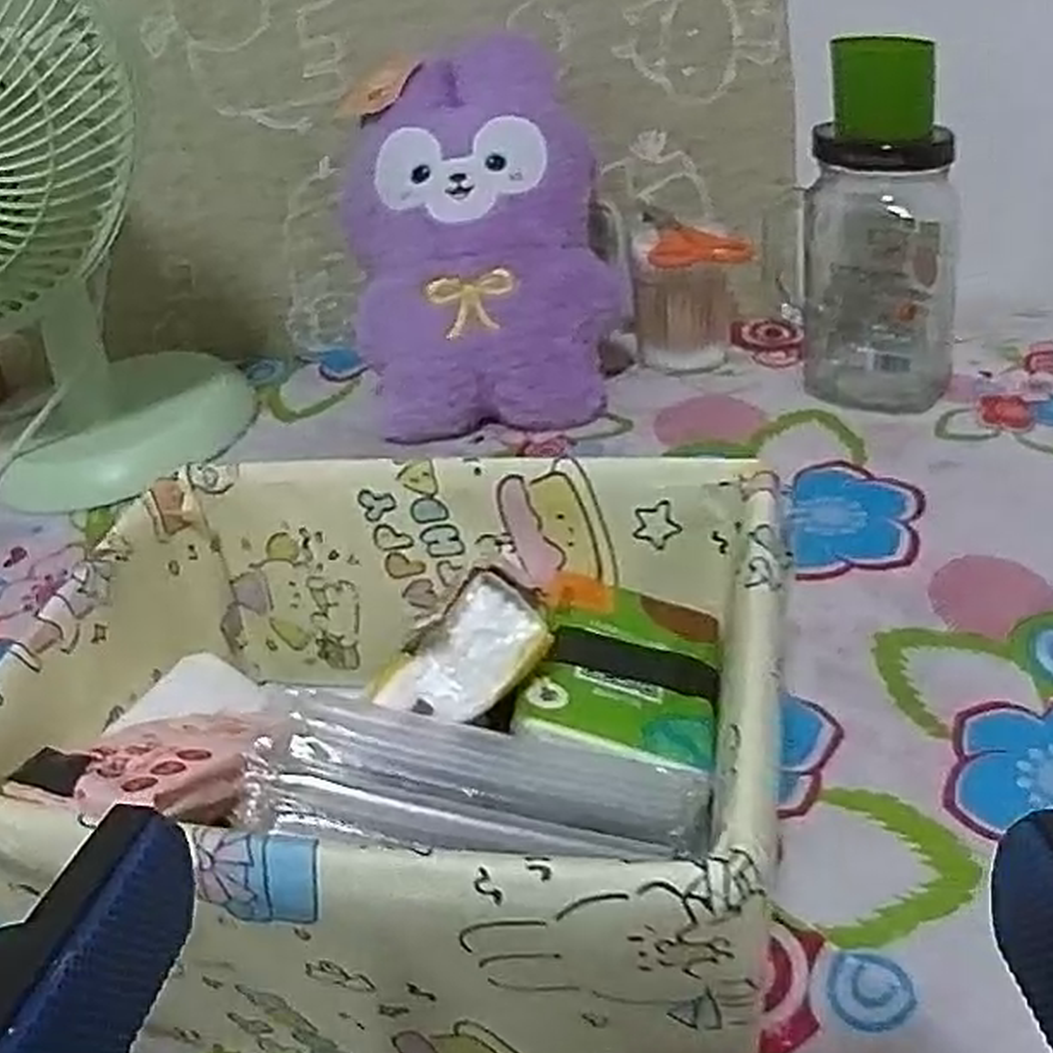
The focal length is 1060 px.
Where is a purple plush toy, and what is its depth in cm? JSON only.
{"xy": [480, 246], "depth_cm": 50.7}
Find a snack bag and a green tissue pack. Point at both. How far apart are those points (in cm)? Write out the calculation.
Snack bag: pixel (471, 650), depth ≈ 24.8 cm
Green tissue pack: pixel (626, 701), depth ≈ 26.5 cm
Offset across the image ≈ 4.0 cm
Depth offset = 26.5 - 24.8 = 1.7 cm
Straight-line distance = √(offset across the image² + depth offset²) = √(4.0² + 1.7²) = 4.3 cm
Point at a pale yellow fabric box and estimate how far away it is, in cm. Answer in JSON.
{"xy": [462, 959], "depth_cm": 19.2}
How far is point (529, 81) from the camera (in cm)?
53.8
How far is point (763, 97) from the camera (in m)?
0.572
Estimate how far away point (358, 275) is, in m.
0.640
